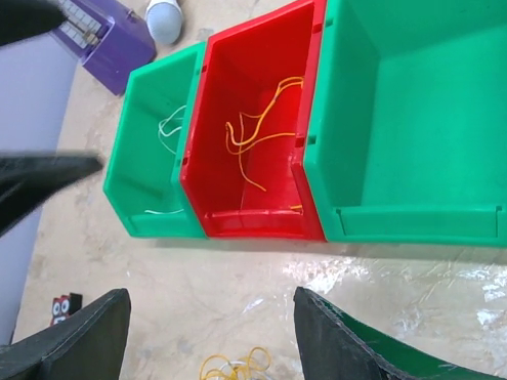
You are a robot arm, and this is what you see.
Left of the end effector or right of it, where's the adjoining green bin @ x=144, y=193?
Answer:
Left
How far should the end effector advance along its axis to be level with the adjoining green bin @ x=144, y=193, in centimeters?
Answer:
25.9 centimeters
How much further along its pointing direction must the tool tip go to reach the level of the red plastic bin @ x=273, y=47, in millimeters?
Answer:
276 millimeters
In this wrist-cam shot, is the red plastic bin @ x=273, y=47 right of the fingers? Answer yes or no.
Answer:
Yes
